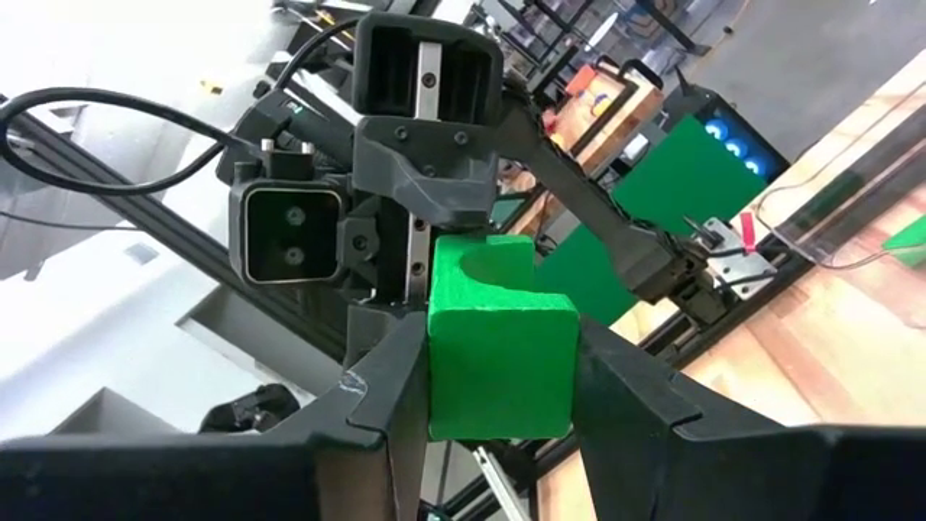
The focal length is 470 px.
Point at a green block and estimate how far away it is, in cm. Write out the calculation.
Position in the image: (502, 327)
Edge pixels: (428, 337), (578, 337)
Size in the image = 578 − 428 = 150 px
True size ≈ 2.9 cm
Distance from the camera = focal length × true size ÷ size in the image = 470 × 2.9 ÷ 150 = 9.1 cm
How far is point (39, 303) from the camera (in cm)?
356.7
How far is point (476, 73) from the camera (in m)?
0.207
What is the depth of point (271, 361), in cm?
426.2
